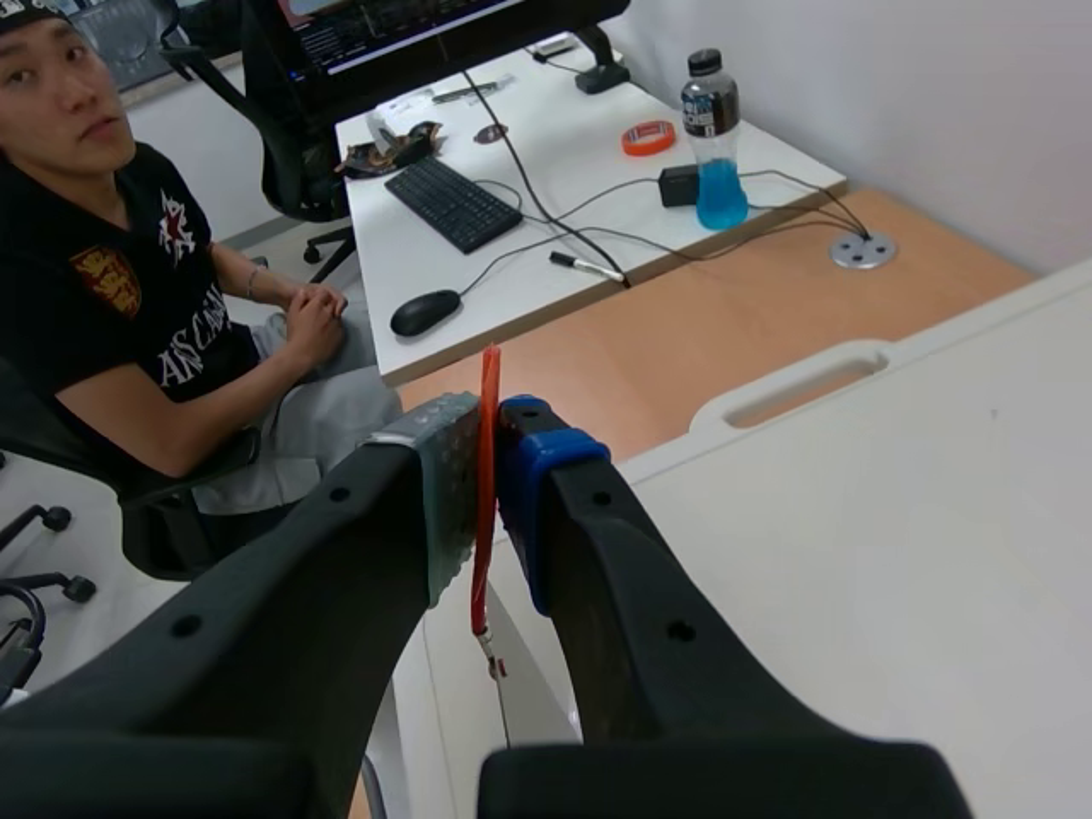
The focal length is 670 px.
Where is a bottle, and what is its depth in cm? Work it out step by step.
Pixel: (710, 94)
Endpoints: (706, 50), (722, 230)
Span in the image = √((722 - 706)² + (230 - 50)²) = 181 px
Actual span ≈ 22.2 cm
Distance = focal length × actual span / span in the image = 670 × 22.2 / 181 = 82.2 cm
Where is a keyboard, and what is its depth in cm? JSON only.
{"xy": [456, 205], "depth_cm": 112.8}
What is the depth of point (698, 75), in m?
0.776
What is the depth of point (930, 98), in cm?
71.4
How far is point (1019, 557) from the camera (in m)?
0.290
